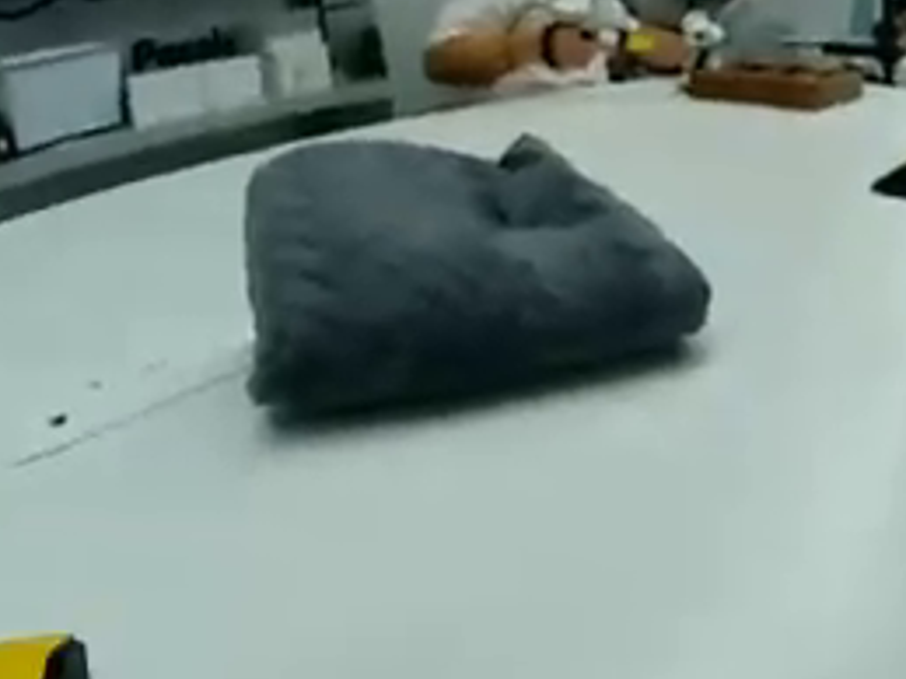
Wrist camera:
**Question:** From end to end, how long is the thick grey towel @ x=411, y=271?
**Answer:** I'd put the thick grey towel @ x=411, y=271 at 191 mm.

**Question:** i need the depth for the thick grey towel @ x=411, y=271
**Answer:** Around 293 mm.

